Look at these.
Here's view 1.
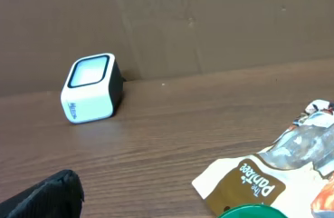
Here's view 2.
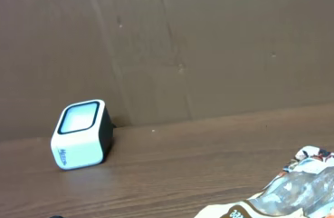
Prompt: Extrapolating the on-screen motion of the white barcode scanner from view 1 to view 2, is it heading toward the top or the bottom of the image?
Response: The bottom.

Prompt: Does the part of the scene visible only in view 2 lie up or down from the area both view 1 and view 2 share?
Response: Up.

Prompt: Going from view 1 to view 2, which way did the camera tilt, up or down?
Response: Up.

